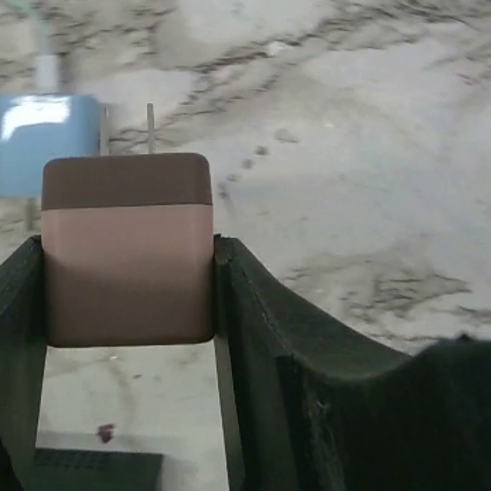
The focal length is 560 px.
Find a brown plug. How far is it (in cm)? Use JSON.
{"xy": [126, 221], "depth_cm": 12.9}
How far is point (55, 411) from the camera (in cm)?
25.2
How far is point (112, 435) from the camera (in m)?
0.25
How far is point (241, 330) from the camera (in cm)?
10.6
